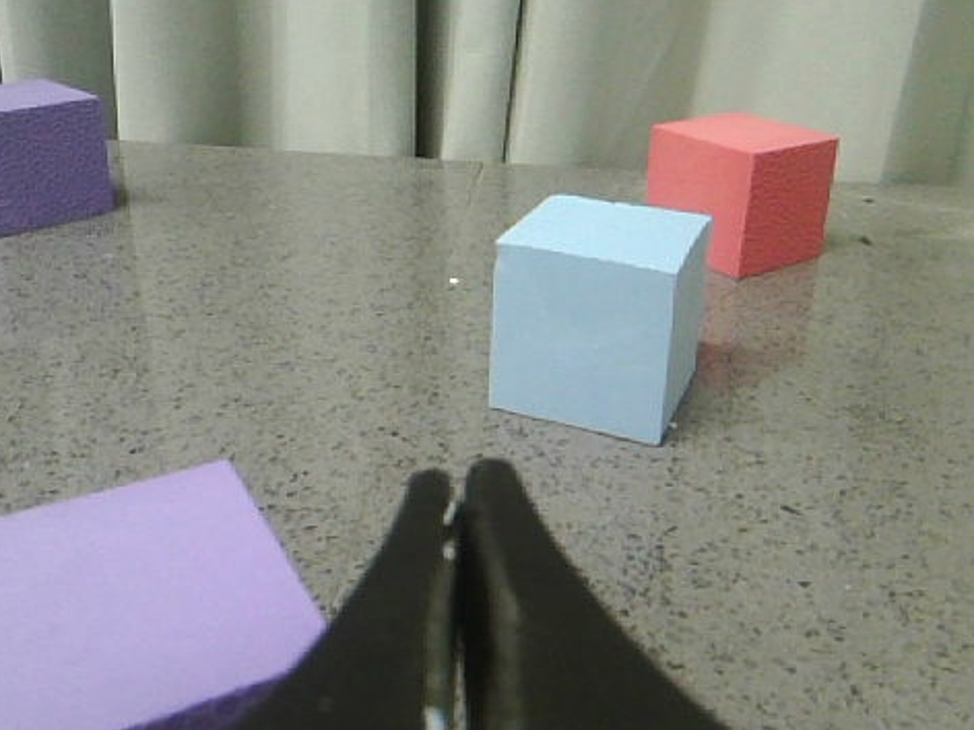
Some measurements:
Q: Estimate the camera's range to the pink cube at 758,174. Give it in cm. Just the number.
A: 45.0
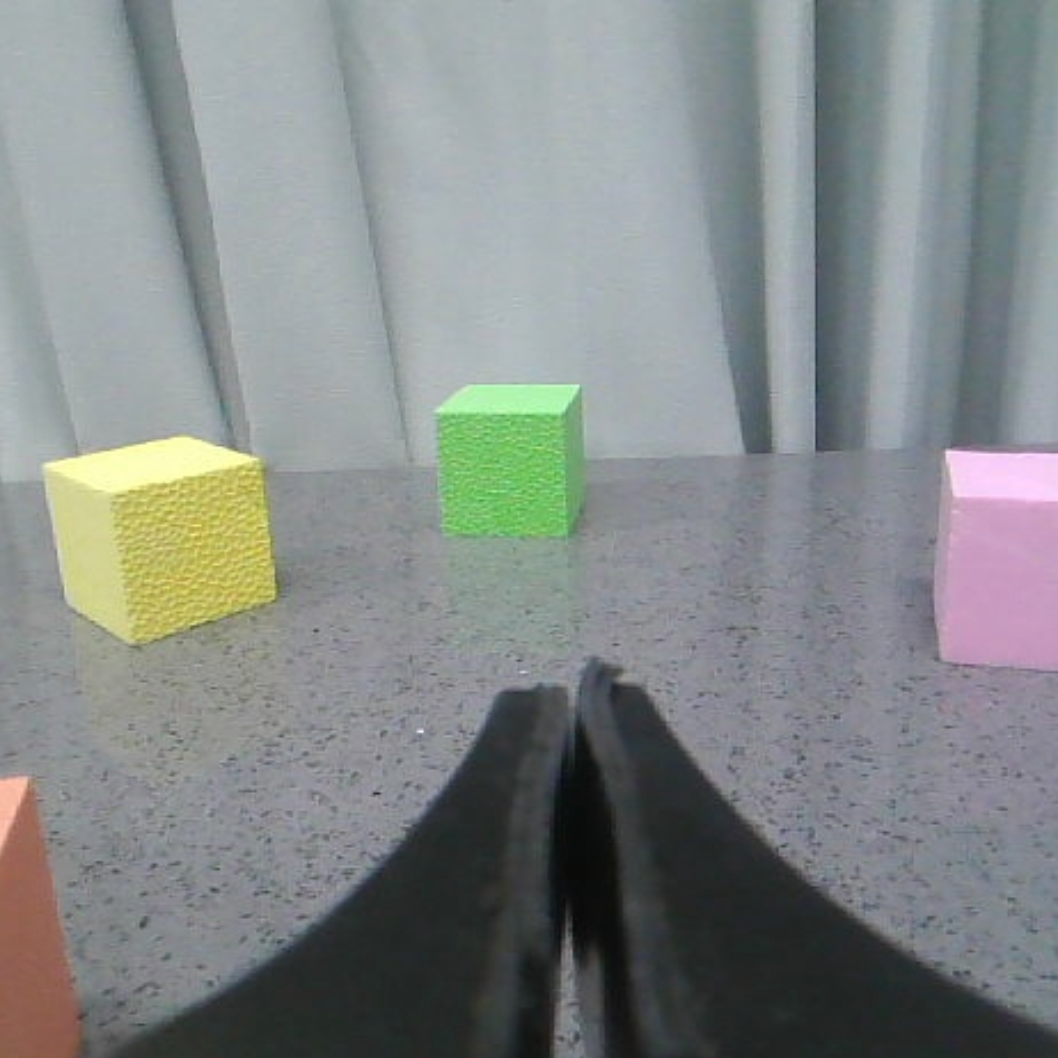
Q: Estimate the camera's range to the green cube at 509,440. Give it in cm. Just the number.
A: 50.8
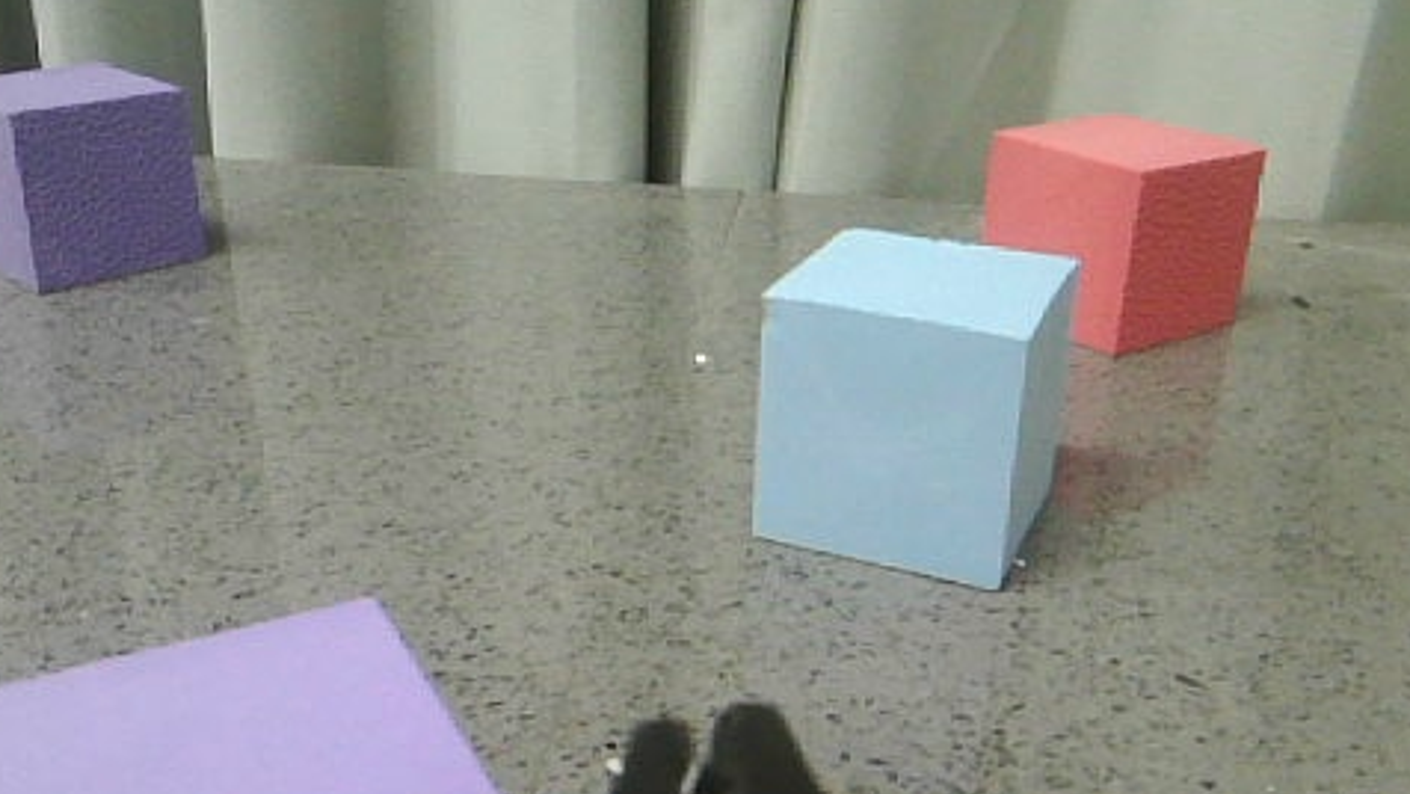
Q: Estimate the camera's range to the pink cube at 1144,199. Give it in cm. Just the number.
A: 44.0
